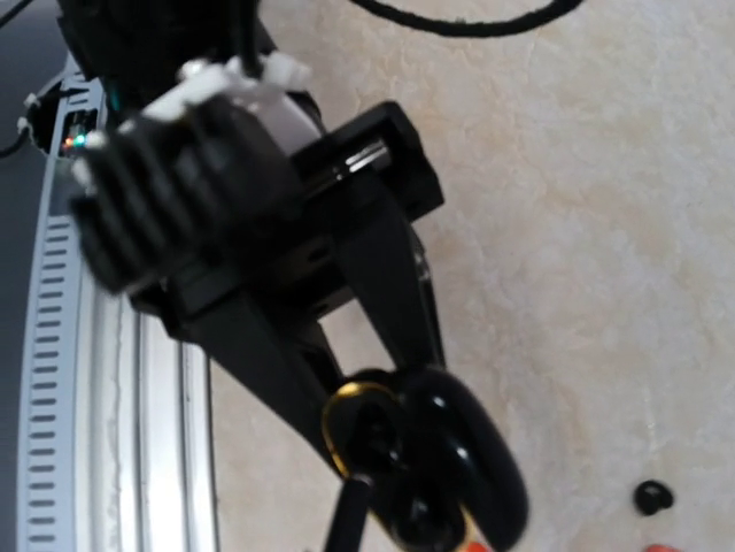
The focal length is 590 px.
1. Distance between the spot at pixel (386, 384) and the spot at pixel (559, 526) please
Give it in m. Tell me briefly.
Best guess: 0.267 m.
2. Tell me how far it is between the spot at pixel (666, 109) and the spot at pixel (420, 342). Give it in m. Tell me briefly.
Around 0.452 m, point to point.
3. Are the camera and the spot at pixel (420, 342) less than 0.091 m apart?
no
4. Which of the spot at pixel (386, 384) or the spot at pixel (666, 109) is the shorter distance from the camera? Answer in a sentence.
I'd say the spot at pixel (386, 384).
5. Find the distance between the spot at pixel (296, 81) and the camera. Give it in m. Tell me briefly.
Close to 0.132 m.
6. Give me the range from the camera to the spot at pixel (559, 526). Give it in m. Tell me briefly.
Close to 0.342 m.
